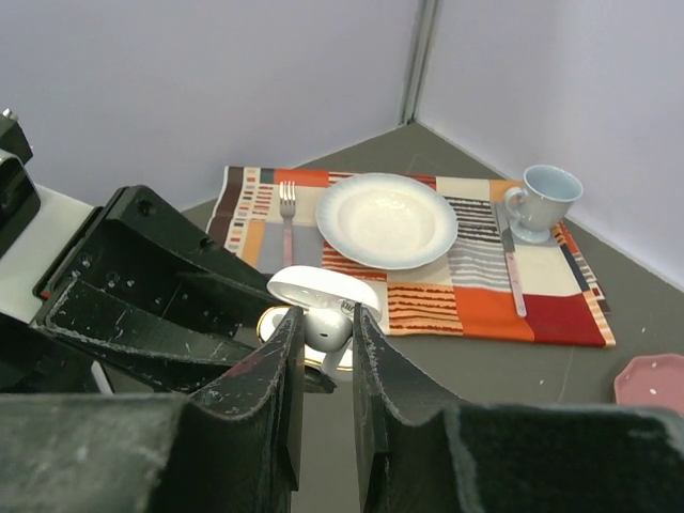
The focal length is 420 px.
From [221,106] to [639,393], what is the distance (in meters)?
0.683

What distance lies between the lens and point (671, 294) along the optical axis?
60.6 cm

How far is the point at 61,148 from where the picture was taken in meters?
0.540

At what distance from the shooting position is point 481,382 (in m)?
0.489

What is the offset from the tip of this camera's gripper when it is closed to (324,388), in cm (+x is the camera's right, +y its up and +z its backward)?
(-0.4, -3.9, -4.3)

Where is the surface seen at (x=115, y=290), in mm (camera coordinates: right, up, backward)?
(-103, -14, -190)

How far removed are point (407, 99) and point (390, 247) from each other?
44.2 cm

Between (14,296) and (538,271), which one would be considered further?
(538,271)

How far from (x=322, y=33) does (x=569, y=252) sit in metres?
0.523

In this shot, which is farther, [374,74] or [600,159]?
[374,74]

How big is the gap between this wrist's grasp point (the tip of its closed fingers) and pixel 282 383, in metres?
0.063

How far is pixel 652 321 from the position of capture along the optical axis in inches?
22.39

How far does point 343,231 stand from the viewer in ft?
2.010

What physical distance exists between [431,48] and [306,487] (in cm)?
79.2

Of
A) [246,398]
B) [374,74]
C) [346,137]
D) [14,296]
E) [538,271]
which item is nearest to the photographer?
[246,398]

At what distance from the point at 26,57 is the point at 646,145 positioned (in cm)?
80.7

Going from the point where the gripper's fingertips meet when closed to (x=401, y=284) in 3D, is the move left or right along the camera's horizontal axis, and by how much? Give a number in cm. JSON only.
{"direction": "right", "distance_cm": 8.5}

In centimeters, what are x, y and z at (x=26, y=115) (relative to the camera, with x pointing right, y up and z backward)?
(-37.7, 17.2, -49.5)

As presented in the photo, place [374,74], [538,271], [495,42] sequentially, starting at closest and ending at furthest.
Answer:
1. [538,271]
2. [495,42]
3. [374,74]

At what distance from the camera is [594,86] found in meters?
0.621

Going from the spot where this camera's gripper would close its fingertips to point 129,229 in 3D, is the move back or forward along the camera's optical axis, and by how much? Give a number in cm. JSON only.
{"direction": "forward", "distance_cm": 3.6}

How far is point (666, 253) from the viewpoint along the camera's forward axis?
63.7 centimetres

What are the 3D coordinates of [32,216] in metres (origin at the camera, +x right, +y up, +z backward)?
(-0.132, 0.019, -0.176)

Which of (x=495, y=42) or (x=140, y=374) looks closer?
(x=140, y=374)

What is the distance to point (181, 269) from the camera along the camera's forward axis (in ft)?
0.682

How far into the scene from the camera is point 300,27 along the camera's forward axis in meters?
0.646

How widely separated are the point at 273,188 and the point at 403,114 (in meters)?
0.393
